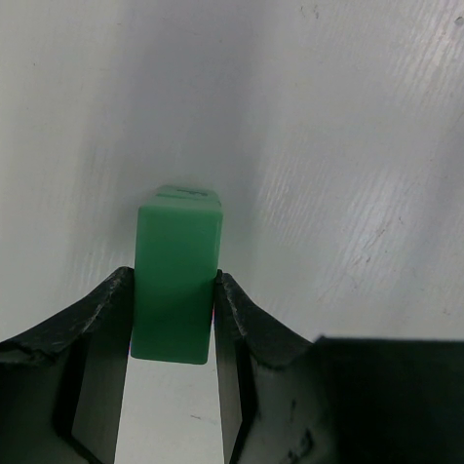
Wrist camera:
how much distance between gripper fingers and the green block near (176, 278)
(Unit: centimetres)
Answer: 1.2cm
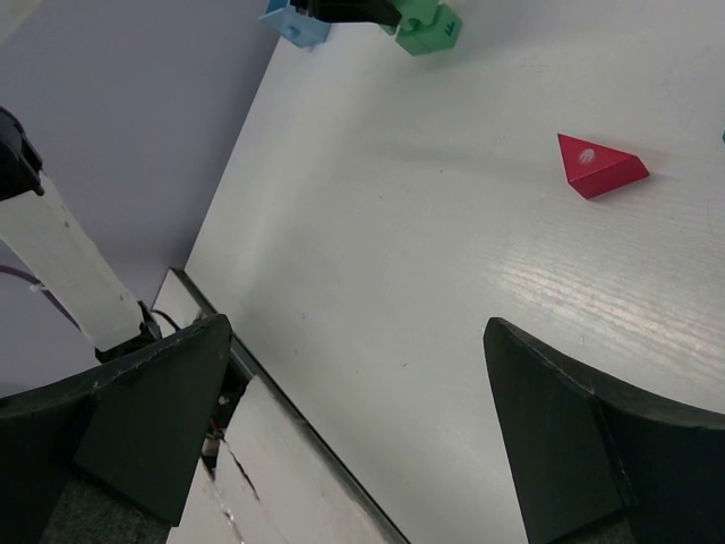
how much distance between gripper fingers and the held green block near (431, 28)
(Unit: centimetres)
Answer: 38.6cm
